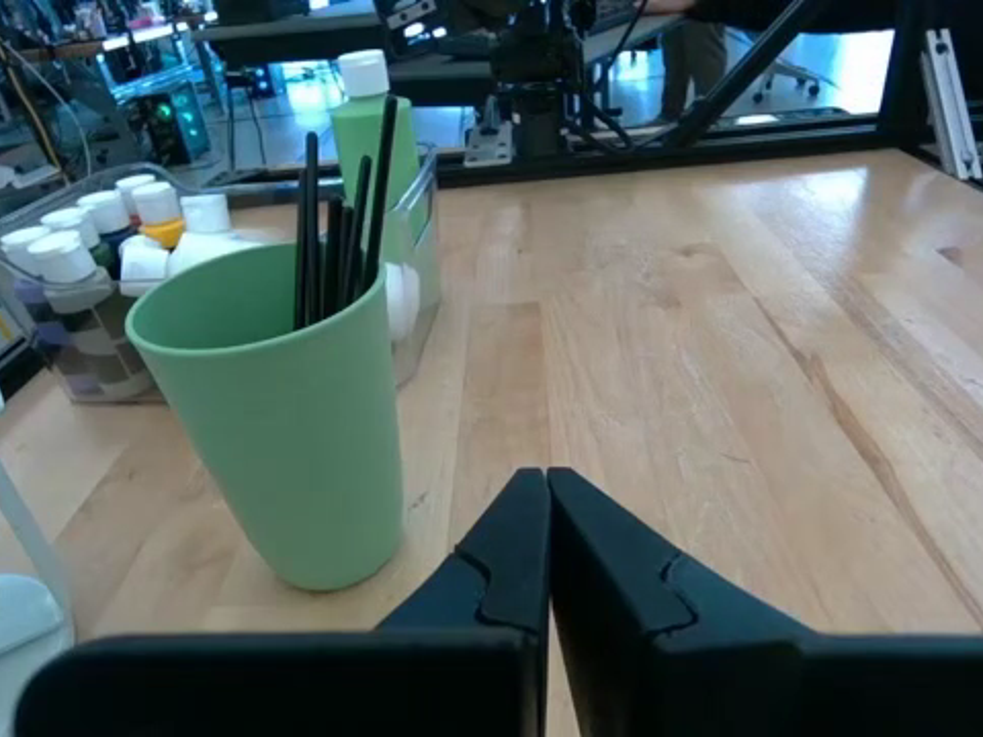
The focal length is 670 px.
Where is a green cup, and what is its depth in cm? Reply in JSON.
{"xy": [279, 396], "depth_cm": 21.0}
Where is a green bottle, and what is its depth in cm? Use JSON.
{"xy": [361, 91], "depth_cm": 28.2}
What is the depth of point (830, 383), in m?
0.353
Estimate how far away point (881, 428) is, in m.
0.318
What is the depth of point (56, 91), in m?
3.906
